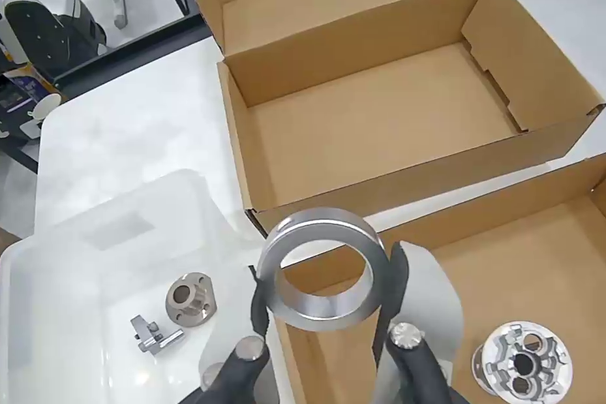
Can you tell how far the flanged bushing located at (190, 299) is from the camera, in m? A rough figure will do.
0.30 m
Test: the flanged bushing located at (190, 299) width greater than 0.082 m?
no
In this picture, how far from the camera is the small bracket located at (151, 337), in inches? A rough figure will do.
12 in
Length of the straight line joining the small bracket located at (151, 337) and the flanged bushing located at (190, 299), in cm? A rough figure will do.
5 cm
